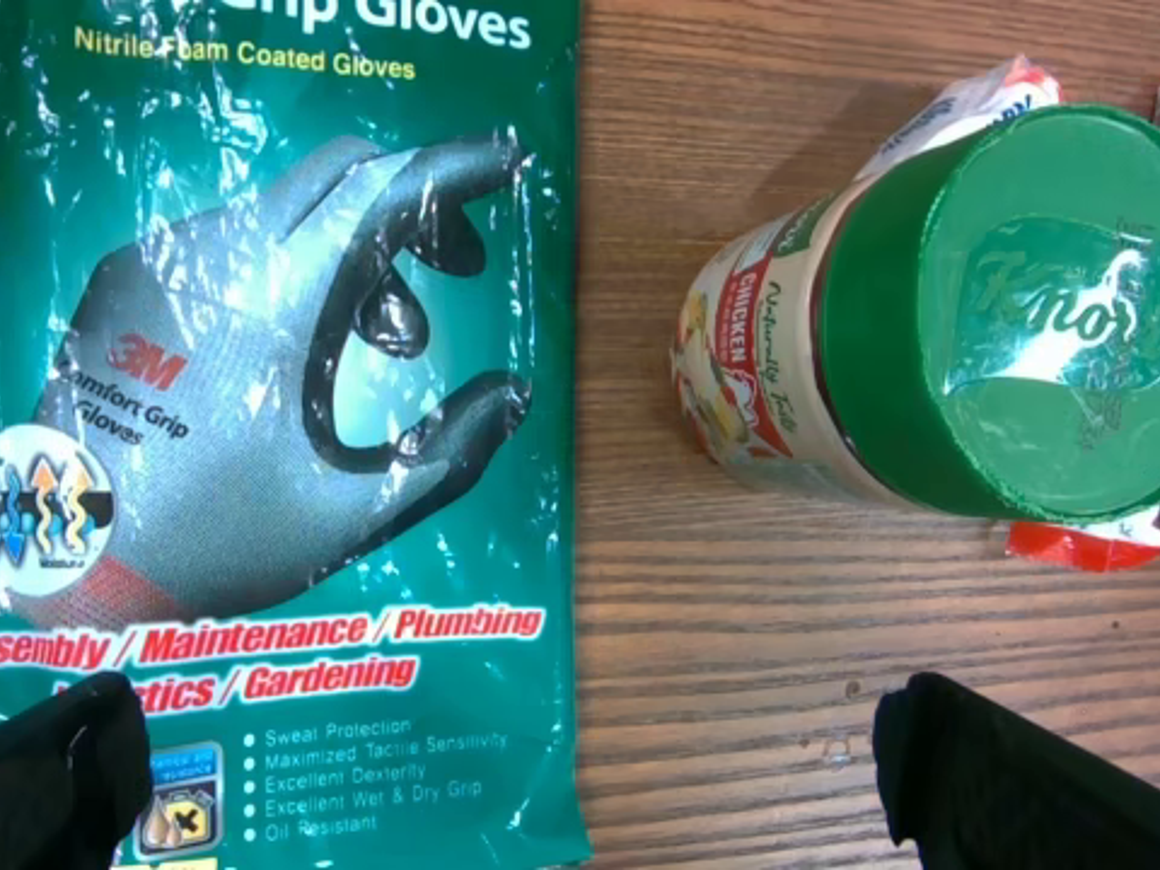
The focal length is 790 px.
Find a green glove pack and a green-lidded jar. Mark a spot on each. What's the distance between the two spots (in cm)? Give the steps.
Green glove pack: pixel (240, 189), depth ~ 15.5 cm
Green-lidded jar: pixel (960, 351), depth ~ 11.6 cm
Difference across the image ~ 12.7 cm
Depth difference = 15.5 - 11.6 = 3.9 cm
Straight-line distance = sqrt(difference across the image**2 + depth difference**2) = sqrt(12.7**2 + 3.9**2) = 13.3 cm
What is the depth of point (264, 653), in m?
0.156
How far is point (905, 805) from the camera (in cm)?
9.6
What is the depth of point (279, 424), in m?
0.158
